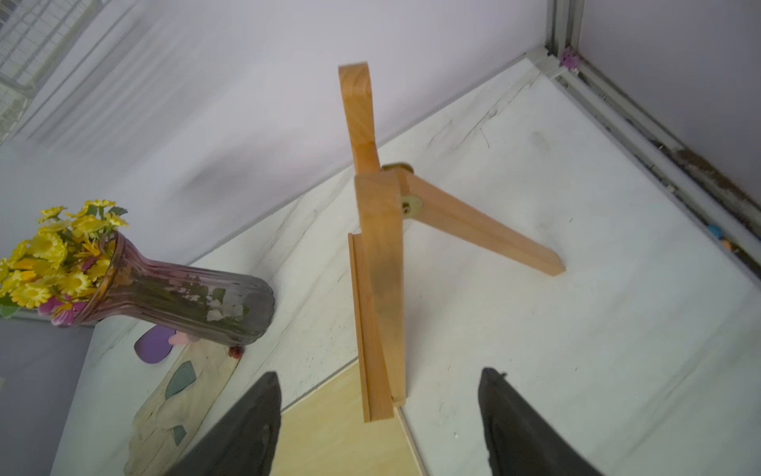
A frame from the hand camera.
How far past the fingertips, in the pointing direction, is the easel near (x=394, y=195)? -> The easel near (x=394, y=195) is 20 mm ahead.
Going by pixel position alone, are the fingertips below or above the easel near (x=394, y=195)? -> The fingertips appear below the easel near (x=394, y=195) in the image.
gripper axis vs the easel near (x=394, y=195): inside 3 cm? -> No
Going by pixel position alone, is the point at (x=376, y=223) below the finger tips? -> No.
